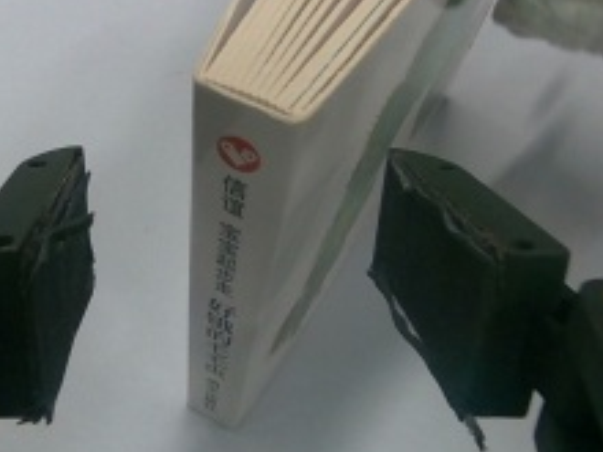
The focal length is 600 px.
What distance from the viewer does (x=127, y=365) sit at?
0.586 feet

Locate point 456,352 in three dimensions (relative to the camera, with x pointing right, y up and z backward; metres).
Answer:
(0.022, -0.018, -0.092)

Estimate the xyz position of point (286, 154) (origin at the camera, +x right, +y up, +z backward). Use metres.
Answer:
(-0.002, 0.010, -0.081)

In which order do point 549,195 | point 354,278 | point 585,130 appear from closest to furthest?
1. point 354,278
2. point 549,195
3. point 585,130

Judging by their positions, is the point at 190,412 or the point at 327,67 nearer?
the point at 327,67

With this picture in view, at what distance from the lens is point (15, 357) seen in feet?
0.247

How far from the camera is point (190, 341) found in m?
0.137

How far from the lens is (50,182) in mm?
88

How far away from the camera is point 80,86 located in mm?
245

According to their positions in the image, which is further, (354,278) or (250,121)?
(354,278)

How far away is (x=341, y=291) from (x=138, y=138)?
10.1 cm

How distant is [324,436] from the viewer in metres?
0.179

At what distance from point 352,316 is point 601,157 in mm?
136

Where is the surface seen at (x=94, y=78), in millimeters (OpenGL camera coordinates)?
(-91, 65, -249)

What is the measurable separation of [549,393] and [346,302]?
0.123 m

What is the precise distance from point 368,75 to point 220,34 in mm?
24

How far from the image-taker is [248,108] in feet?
0.252

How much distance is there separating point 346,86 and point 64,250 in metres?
0.048

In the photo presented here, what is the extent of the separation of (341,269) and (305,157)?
0.432 ft

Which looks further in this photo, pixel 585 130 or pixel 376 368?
pixel 585 130

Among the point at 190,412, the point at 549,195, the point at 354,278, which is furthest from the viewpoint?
the point at 549,195

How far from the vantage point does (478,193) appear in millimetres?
98

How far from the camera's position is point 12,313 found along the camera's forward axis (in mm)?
73
